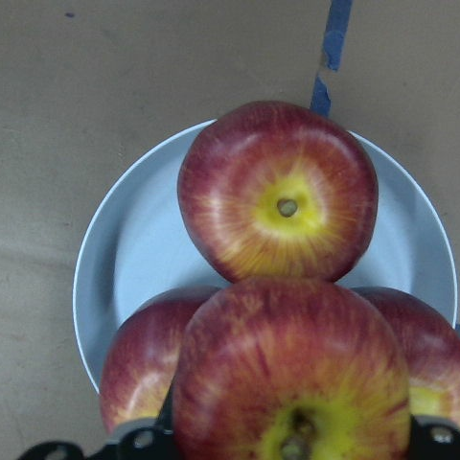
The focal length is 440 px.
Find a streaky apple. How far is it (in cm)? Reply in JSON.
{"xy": [292, 366], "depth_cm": 11.0}
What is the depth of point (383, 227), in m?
0.22
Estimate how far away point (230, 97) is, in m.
0.22
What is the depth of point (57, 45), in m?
0.21
